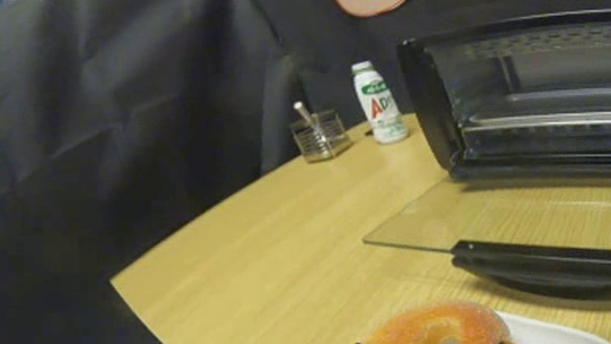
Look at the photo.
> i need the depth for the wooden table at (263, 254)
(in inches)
Depth: 16.4 inches.
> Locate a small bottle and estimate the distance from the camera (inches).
(378, 101), 24.2 inches
